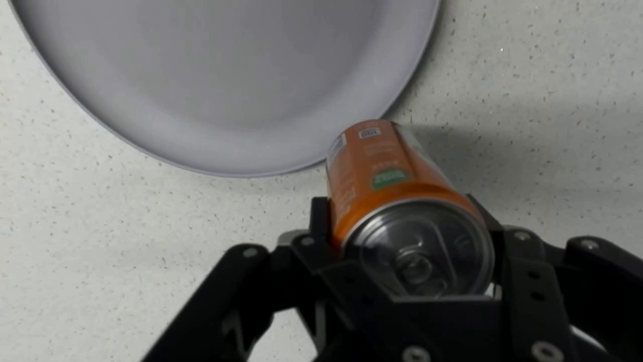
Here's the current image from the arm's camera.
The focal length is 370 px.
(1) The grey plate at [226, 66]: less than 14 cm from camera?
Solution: nope
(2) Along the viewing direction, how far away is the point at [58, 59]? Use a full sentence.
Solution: Along the camera's viewing axis, the point at [58, 59] is 24.4 cm out.
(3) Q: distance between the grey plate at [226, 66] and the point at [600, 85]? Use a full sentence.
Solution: The segment joining the grey plate at [226, 66] and the point at [600, 85] has a length of 25.3 cm.
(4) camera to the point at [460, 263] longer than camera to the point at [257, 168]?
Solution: nope
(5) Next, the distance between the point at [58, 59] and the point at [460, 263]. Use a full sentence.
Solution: The distance of the point at [58, 59] from the point at [460, 263] is about 27.6 cm.
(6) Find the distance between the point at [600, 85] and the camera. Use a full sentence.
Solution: In this image, the depth of the point at [600, 85] is roughly 24.8 cm.
